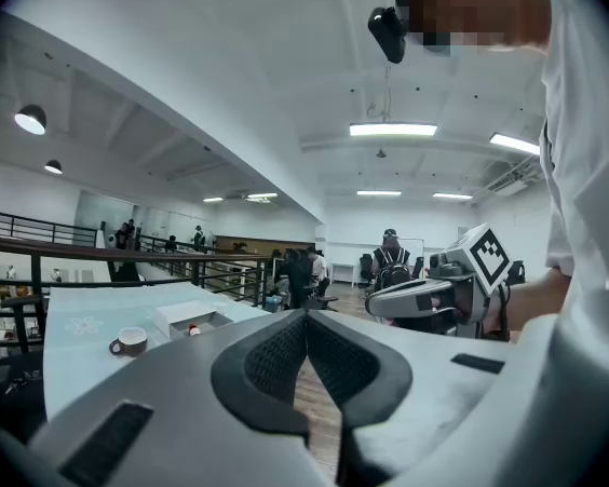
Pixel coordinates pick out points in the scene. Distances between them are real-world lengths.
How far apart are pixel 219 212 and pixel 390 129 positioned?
23.676 feet

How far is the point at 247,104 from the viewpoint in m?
1.70

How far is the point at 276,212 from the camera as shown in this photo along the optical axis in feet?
20.68

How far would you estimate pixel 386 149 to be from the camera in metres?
3.20

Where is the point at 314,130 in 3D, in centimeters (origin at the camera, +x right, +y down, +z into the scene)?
(21.7, -243.4, 303.5)

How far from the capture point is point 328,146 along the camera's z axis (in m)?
3.29

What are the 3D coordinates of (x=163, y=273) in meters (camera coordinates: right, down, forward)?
(-4.039, 0.935, 3.852)

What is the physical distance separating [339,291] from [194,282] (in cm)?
417.1

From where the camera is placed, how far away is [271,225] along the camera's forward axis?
6350mm

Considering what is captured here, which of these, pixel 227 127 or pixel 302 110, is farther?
pixel 302 110

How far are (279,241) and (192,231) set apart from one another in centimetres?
411.7

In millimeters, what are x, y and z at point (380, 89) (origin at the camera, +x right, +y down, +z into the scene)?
(1228, -2462, 1825)

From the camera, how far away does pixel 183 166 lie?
4555mm

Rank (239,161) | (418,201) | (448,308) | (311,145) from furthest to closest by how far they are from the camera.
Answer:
(418,201) > (311,145) > (239,161) > (448,308)

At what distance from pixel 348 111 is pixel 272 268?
5.27 m

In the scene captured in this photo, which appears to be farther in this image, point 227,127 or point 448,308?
point 227,127

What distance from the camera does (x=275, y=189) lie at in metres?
2.82

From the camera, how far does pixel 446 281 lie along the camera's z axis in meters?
0.17

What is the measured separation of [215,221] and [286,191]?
542.8 cm

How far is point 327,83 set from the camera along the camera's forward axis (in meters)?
1.90

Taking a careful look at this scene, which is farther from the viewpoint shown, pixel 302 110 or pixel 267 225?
pixel 267 225

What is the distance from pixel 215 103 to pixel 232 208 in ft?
19.45

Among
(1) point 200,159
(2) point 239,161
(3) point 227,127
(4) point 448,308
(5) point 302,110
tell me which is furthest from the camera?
(1) point 200,159
